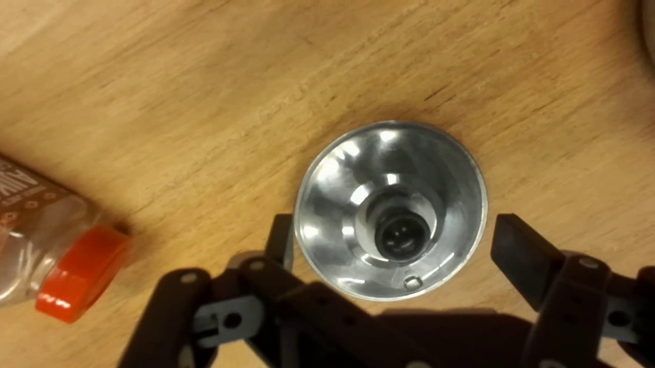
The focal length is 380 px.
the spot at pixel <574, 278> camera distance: 0.11 m.
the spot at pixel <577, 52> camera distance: 0.17 m.
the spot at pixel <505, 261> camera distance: 0.15 m.
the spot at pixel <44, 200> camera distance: 0.16 m.
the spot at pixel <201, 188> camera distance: 0.19 m.
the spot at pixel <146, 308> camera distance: 0.09 m.
